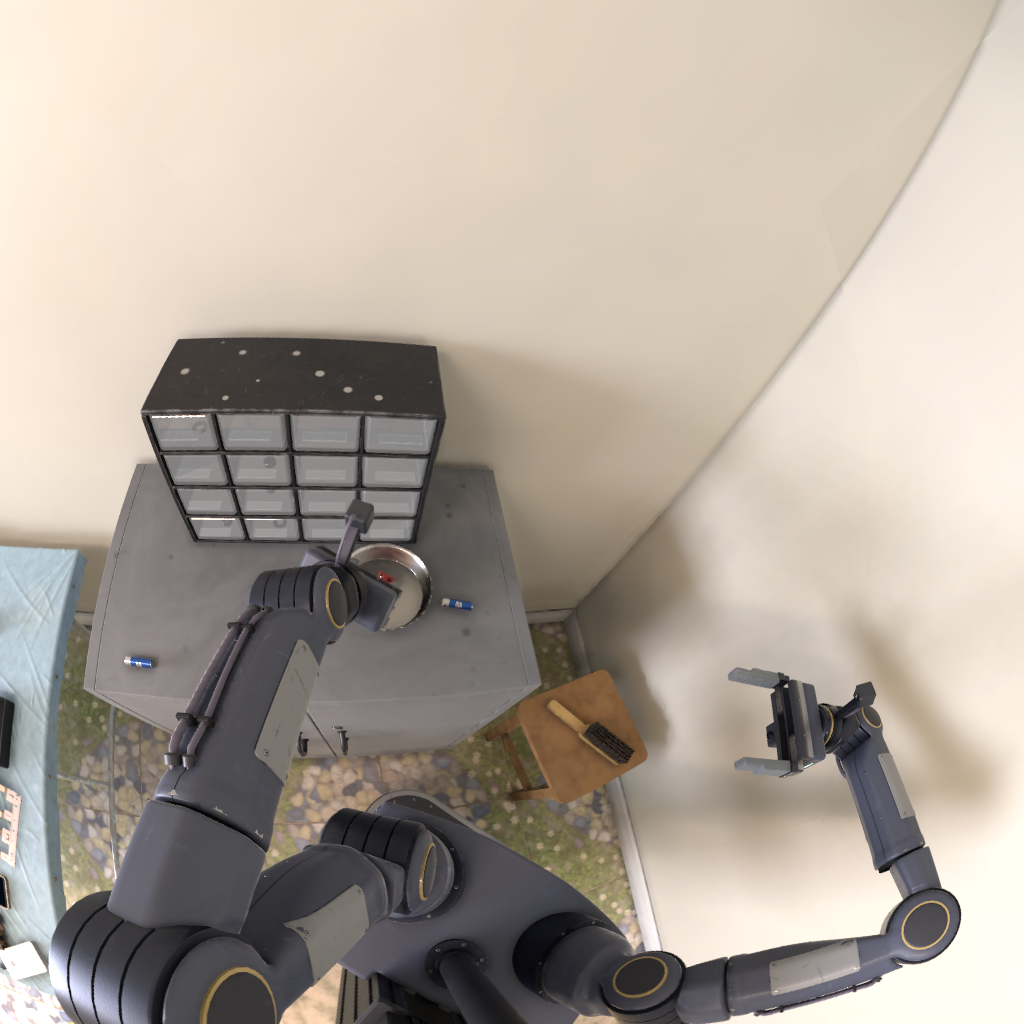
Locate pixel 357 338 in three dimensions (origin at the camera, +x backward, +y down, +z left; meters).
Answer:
(-0.630, -0.264, 0.235)

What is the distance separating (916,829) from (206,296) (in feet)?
3.83

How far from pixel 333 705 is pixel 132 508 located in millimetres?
521

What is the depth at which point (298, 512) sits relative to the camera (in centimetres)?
64.6

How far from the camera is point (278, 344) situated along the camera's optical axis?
0.55 meters

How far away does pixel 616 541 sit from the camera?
1.35 m

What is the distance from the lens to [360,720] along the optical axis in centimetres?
72.0

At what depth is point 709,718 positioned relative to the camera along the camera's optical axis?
40.37 inches

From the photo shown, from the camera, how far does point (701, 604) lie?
1.09 m

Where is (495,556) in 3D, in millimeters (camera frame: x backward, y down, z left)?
(-816, 80, 30)

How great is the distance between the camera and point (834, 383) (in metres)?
0.72

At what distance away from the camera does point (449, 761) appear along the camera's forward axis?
1.35 metres

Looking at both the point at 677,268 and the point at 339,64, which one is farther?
the point at 677,268

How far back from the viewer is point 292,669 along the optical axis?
264 mm

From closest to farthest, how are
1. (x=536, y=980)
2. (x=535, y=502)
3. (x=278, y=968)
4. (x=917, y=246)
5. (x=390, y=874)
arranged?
(x=278, y=968), (x=390, y=874), (x=536, y=980), (x=917, y=246), (x=535, y=502)

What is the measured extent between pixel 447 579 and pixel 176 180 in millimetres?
737

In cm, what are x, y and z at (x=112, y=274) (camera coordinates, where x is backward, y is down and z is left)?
(-40.3, -33.7, 56.7)

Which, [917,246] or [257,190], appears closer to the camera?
[257,190]

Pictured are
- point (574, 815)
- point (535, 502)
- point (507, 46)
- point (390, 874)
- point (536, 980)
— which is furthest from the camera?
point (574, 815)

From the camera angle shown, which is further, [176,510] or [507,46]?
[176,510]

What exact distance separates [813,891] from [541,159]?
1447mm

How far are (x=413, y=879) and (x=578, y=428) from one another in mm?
808

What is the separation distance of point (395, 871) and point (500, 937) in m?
0.34
